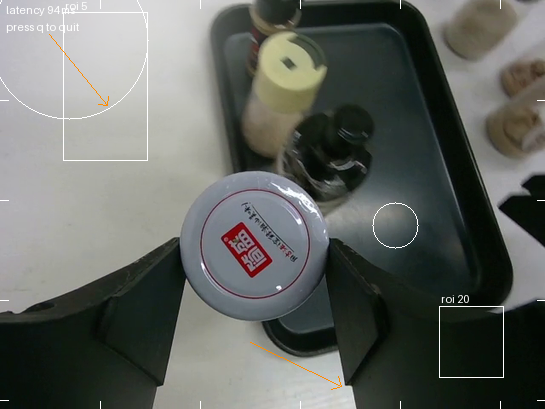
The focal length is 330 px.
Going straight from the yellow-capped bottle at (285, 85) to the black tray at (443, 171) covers 21.8 cm.
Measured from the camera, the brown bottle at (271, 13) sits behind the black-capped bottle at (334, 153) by 6.2 cm.
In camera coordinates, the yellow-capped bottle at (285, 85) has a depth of 22.3 cm.
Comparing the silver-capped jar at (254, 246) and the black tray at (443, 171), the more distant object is the black tray.
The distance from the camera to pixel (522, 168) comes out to 36.3 cm.
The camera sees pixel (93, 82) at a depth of 31.8 cm.
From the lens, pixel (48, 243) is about 27.9 cm away.
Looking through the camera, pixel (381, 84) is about 36.3 cm away.
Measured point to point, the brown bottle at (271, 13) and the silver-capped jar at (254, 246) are 20.8 cm apart.
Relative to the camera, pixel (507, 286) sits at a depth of 30.3 cm.
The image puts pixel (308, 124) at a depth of 21.2 cm.
